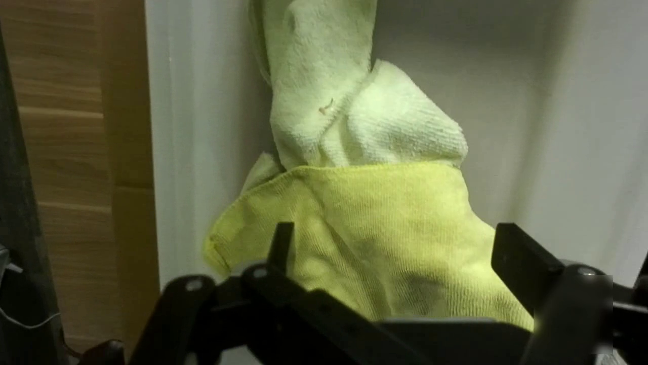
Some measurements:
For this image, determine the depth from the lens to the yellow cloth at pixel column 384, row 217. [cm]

22.3 cm

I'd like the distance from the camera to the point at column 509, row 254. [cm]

14.7 cm

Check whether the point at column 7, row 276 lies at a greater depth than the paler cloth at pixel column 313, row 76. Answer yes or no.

yes

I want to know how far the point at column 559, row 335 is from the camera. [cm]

8.2 cm

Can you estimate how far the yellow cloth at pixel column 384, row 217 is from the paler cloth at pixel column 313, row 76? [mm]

103 mm

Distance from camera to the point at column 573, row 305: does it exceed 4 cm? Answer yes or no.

yes

